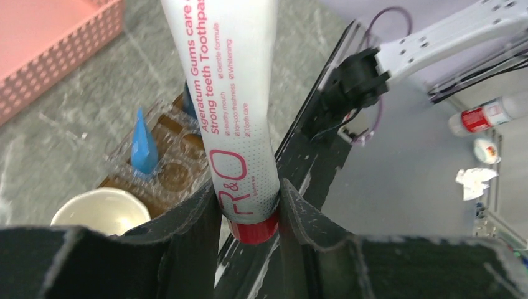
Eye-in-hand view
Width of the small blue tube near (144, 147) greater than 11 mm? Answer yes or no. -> Yes
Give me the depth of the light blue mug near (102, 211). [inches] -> About 10.2 in.
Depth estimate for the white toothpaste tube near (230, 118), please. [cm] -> The camera is 9.2 cm from the white toothpaste tube near (230, 118).
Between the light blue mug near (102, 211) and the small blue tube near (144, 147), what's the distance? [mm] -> Straight line: 80 mm.
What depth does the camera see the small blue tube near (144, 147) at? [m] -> 0.245 m, roughly.
